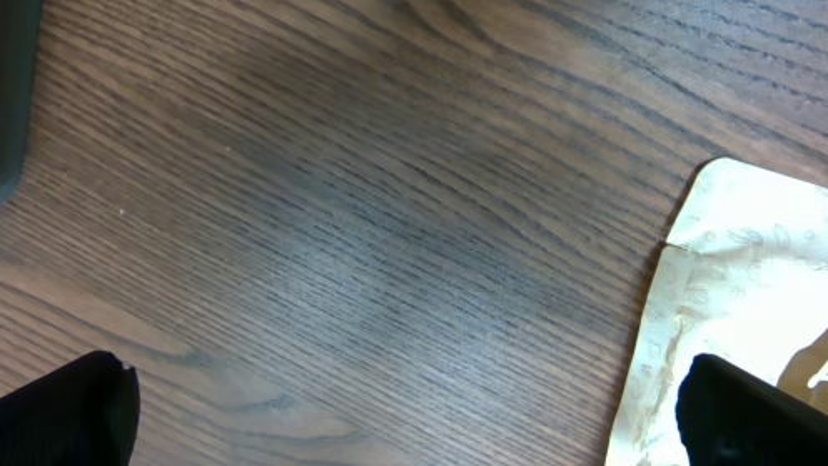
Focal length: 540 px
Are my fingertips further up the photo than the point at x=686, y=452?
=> yes
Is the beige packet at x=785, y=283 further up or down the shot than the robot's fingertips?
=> up
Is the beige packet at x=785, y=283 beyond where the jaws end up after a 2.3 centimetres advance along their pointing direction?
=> yes
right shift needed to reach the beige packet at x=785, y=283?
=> yes
